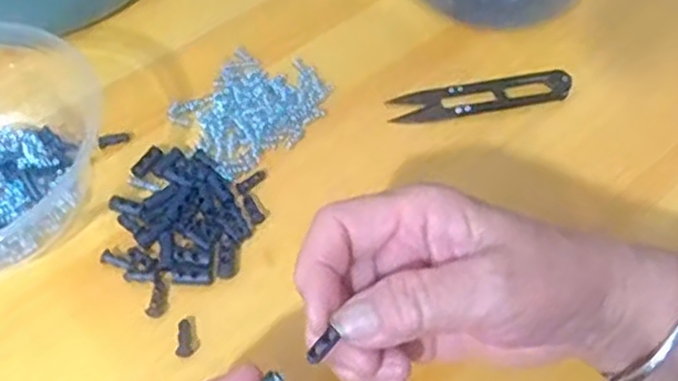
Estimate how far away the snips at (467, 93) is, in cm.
38.8
